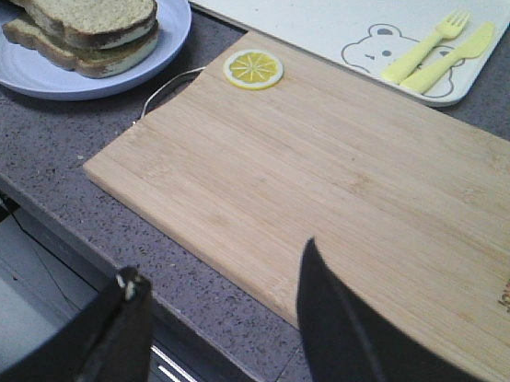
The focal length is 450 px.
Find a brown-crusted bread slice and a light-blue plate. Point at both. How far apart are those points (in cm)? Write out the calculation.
Brown-crusted bread slice: at (85, 4), depth ≈ 44.1 cm
Light-blue plate: at (17, 67), depth ≈ 46.6 cm
Difference across the image ≈ 9.4 cm
Depth difference = 46.6 − 44.1 = 2.5 cm
Total distance = √(difference across the image² + depth difference²) = √(9.4² + 2.5²) = 9.7 cm
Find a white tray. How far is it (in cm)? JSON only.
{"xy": [353, 13], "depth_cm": 52.9}
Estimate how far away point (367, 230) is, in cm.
32.7
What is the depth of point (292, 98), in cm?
41.7
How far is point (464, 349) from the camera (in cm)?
27.5
